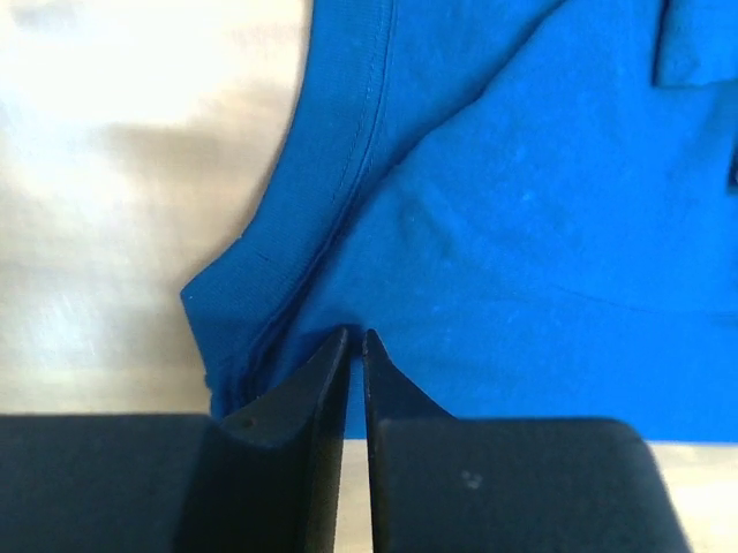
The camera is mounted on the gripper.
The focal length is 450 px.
<question>Camera-to-spot at (x=325, y=194) range (cm)? Digits only.</question>
<answer>13.7</answer>
<question>The spot at (x=66, y=101) or the spot at (x=678, y=255), which one's closer?</question>
<answer>spot at (x=66, y=101)</answer>
<question>Note to self: check how much farther the spot at (x=624, y=186) is from the camera than the spot at (x=40, y=36). Measure in cm. Digits only.</question>
<answer>6.7</answer>
<question>What's the distance to the spot at (x=614, y=153) from the camera position (cm)? Digits only.</question>
<answer>16.8</answer>
<question>Distance between the spot at (x=678, y=255) and the spot at (x=624, y=186) please
Measure in cm. Digits only.</question>
<answer>4.7</answer>
<question>What's the 3D distance the spot at (x=40, y=36) to the spot at (x=25, y=24) (cm)? Digits only.</question>
<answer>0.3</answer>
<question>Give me the range from the camera to the spot at (x=25, y=24). Measure in cm. Digits only.</question>
<answer>10.5</answer>
